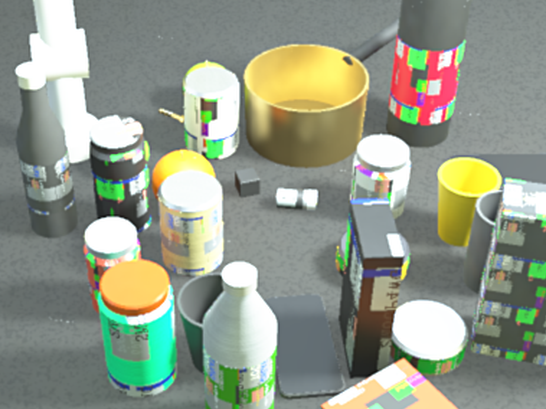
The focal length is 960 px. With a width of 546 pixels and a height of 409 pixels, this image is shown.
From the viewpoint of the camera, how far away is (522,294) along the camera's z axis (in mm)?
1001

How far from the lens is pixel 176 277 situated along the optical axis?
1148 mm

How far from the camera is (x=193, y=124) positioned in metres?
1.29

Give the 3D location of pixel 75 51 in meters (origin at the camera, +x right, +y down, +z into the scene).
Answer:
(-0.254, -0.198, 1.219)

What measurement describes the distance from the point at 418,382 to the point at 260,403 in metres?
0.17

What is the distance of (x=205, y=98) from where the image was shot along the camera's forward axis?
1.25 metres

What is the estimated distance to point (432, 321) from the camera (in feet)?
3.47

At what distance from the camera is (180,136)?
136.7 cm

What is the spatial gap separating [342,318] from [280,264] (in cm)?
13.0

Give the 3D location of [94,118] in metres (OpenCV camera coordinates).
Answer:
(-0.252, -0.121, 1.336)

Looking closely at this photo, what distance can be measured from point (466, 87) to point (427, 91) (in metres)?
0.20

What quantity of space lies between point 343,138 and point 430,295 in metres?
0.27

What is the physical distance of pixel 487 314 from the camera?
3.378 ft

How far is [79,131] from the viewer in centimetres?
130.4
